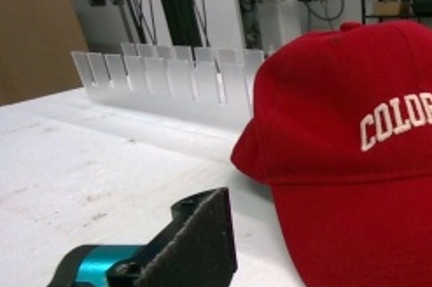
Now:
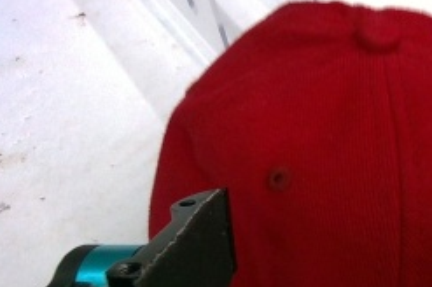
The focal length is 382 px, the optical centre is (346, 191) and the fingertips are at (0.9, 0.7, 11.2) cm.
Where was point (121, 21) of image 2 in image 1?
[162, 137]
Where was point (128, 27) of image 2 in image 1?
[168, 138]
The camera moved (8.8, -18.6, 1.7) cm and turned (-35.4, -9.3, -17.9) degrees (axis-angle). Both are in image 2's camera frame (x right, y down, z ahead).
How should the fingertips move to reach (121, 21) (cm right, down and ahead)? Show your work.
In image 1: (162, 137)
Lens distortion: small
Without the rotation = (162, 137) rotated by (35.4, 9.3, 17.9) degrees = (255, -224)
Shift in y = -224 - 21 = -245 px
Pixels from centre = -224 - 191 = -415 px
Depth = (focal length * move down - pixels from centre * move ahead) / shift = (382 * (-18.6) - (-415) * 1.7) / (-245) = (-7105.2 - (-705.5)) / (-245) = -6399.7 / (-245) = 26.1 cm
Right of the camera ≈ -15.5 cm
Down from the camera ≈ -11.8 cm
From the fingertips = (right, down, depth) - fingertips = (-15.5, -11.8, 26.1) - (0.9, 0.7, 11.2) = (-16.4, -12.5, 14.9) cm
Between the fingers? no
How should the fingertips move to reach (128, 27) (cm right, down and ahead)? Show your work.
In image 1: (168, 138)
Lens distortion: small
Without the rotation = (168, 138) rotated by (35.4, 9.3, 17.9) degrees = (262, -220)
Shift in y = -220 - 27 = -247 px
Pixels from centre = -220 - 191 = -411 px
Depth = (focal length * move down - pixels from centre * move ahead) / shift = (382 * (-18.6) - (-411) * 1.7) / (-247) = (-7105.2 - (-698.7)) / (-247) = -6406.5 / (-247) = 25.9 cm
Right of the camera ≈ -14.9 cm
Down from the camera ≈ -11.4 cm
From the fingertips = (right, down, depth) - fingertips = (-14.9, -11.4, 25.9) - (0.9, 0.7, 11.2) = (-15.8, -12.1, 14.7) cm
Between the fingers? no
